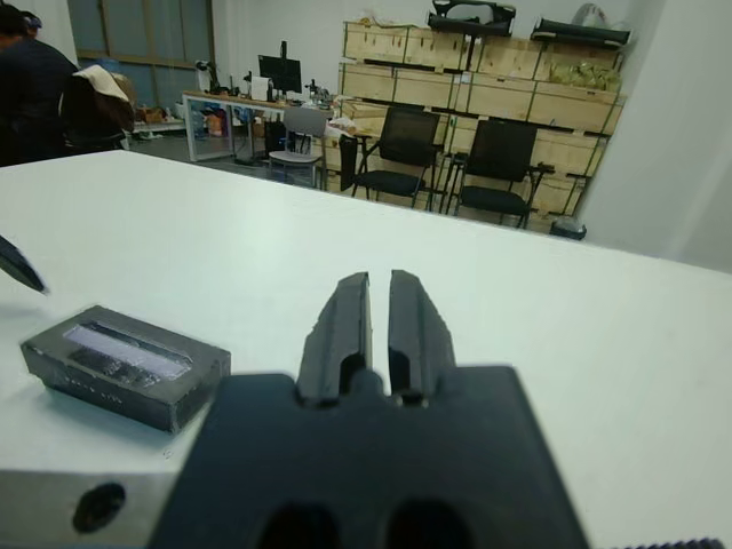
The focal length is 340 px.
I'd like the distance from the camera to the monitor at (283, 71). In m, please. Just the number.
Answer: 3.554
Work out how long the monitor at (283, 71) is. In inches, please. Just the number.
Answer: 17.4
